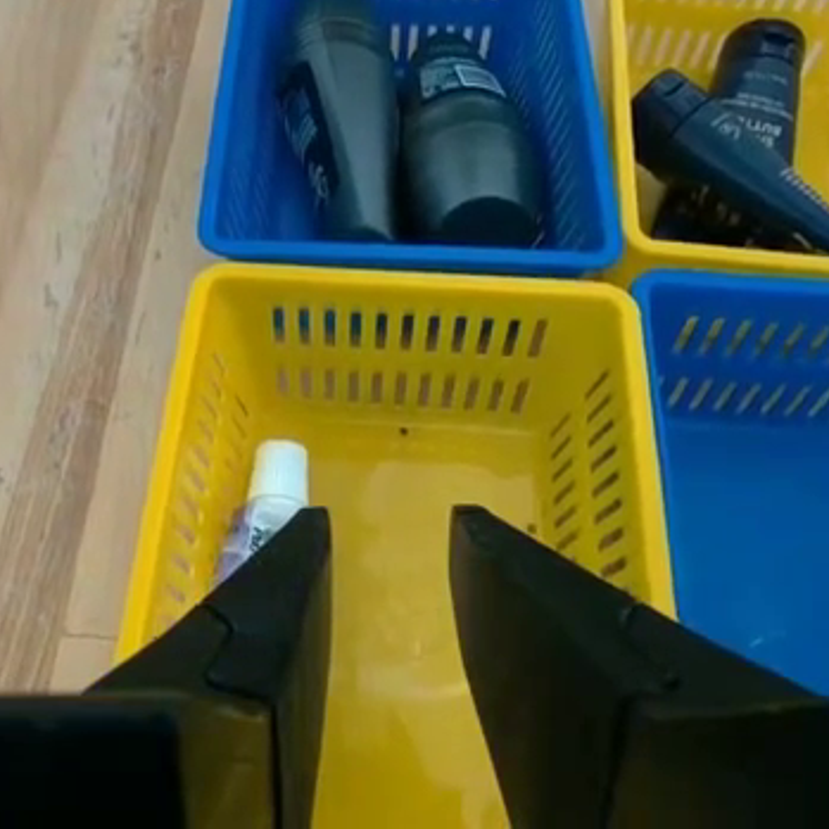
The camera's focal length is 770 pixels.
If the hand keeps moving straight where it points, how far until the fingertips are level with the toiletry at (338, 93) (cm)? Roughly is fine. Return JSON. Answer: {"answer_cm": 17}
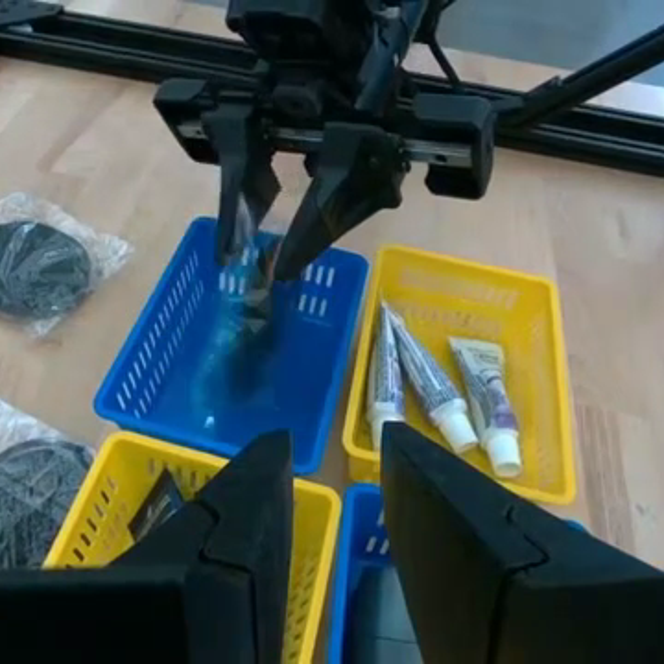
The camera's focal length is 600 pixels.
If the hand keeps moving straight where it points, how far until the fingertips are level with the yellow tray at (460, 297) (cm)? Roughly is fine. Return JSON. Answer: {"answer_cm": 27}
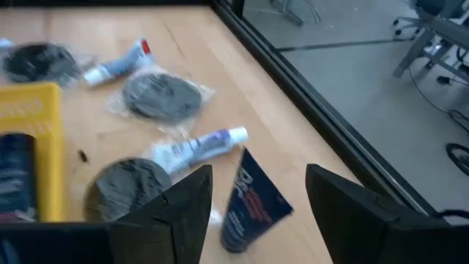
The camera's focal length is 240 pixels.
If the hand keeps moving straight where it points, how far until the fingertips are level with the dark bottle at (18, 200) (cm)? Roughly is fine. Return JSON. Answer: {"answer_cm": 5}
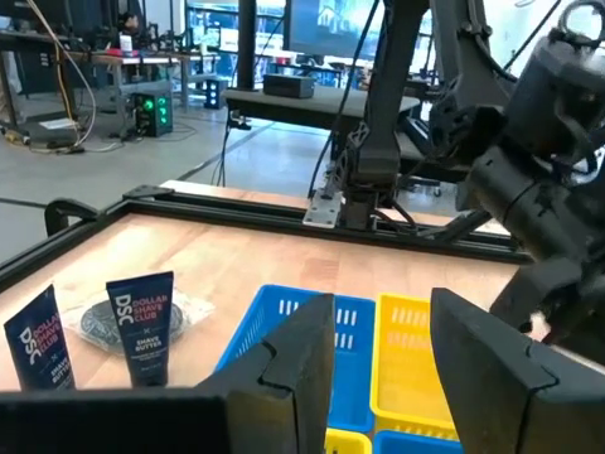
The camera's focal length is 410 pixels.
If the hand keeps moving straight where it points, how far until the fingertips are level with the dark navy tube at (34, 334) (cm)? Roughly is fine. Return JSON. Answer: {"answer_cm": 12}
